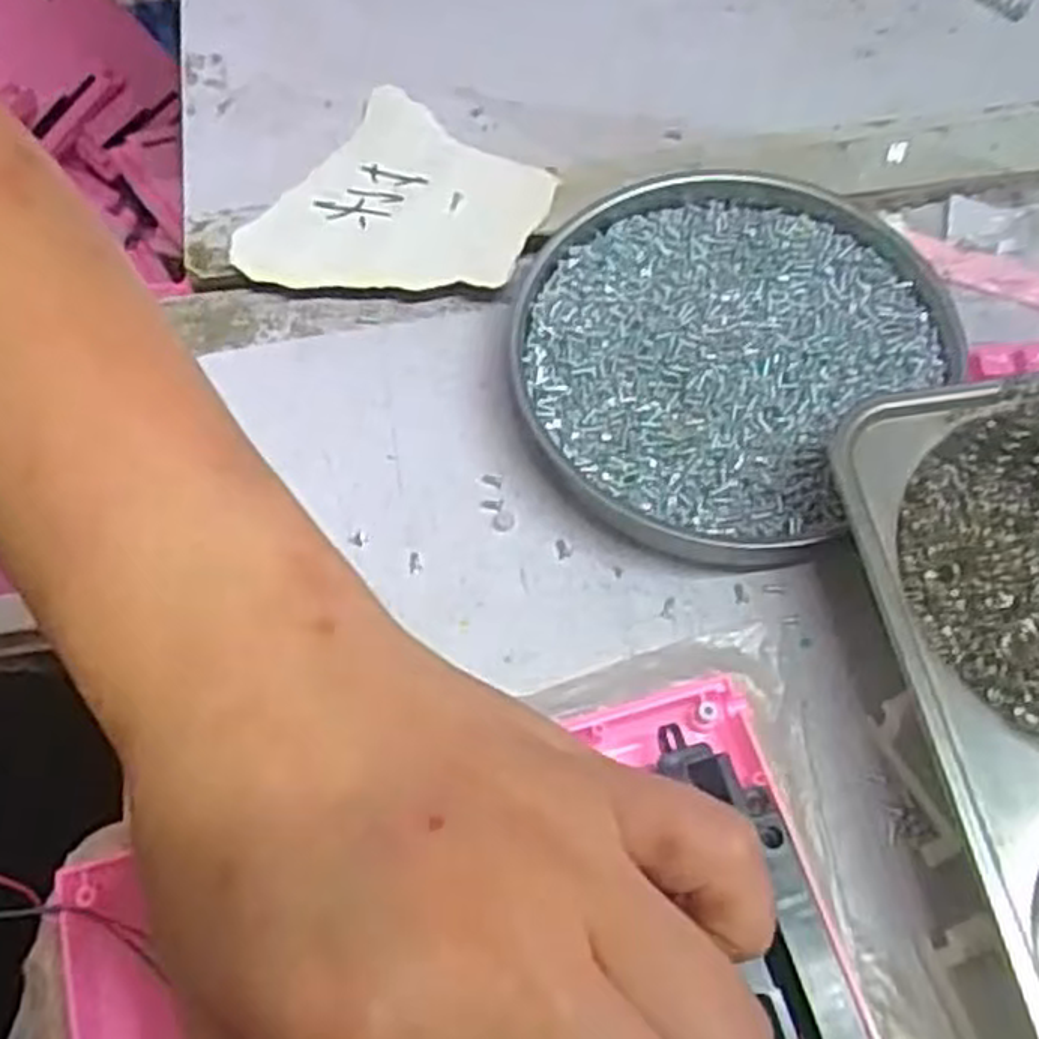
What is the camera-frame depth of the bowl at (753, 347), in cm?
33.6
